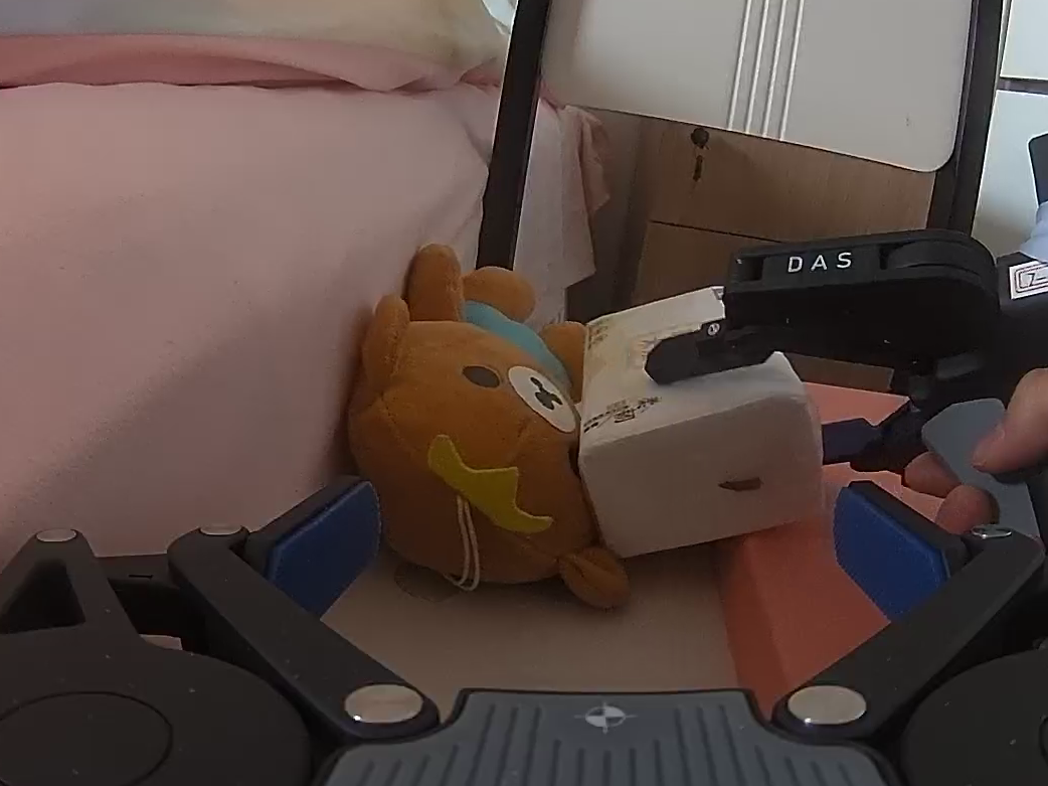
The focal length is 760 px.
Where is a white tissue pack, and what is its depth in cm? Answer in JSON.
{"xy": [705, 468], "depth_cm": 26.5}
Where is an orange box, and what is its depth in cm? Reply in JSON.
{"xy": [796, 599], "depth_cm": 24.2}
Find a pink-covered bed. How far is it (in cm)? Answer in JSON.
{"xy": [112, 257], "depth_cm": 14.8}
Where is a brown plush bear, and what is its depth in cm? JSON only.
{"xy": [474, 428], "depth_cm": 24.6}
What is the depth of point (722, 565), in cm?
28.6
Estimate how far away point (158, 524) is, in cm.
13.9
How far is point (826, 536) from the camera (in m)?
0.28
